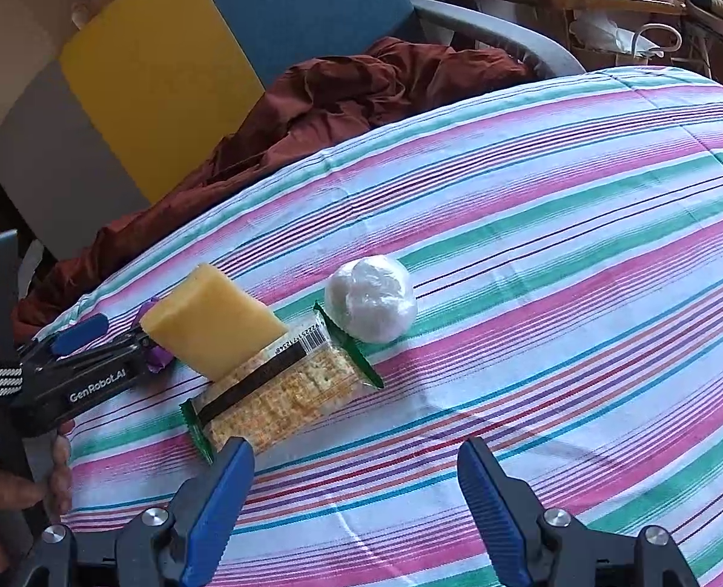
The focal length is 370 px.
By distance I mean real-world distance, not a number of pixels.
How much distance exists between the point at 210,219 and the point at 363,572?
32.3cm

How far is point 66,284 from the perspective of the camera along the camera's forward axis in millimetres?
424

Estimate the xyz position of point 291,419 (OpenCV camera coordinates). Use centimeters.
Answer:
(-3.6, 6.3, 17.8)

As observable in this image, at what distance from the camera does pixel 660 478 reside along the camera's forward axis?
11.5 centimetres

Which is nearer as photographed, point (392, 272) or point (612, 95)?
point (392, 272)

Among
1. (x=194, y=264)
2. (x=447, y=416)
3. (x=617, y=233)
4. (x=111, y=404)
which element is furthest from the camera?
(x=194, y=264)

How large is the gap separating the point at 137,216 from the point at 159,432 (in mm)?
263

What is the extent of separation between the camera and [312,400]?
18.0 cm

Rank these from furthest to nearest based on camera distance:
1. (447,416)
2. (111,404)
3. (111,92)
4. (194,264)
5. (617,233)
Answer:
(111,92), (194,264), (111,404), (617,233), (447,416)

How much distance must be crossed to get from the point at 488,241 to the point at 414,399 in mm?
109

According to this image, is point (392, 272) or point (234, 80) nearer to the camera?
point (392, 272)

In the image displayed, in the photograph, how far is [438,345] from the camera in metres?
0.194

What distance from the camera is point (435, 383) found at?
0.183 metres

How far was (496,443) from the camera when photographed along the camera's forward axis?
156 millimetres

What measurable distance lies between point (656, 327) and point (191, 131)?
2.868 ft

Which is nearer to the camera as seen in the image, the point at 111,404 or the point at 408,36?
the point at 111,404

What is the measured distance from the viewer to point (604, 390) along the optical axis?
0.150 m

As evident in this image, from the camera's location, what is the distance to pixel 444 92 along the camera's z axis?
43.9cm

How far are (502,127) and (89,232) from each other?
99.5cm

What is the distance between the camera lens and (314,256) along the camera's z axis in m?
0.262

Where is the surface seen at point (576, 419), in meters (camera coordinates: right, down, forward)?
(0.103, 0.057, 0.148)

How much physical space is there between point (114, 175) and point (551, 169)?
0.909 m

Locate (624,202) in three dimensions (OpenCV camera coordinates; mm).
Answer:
(180, -69, 206)
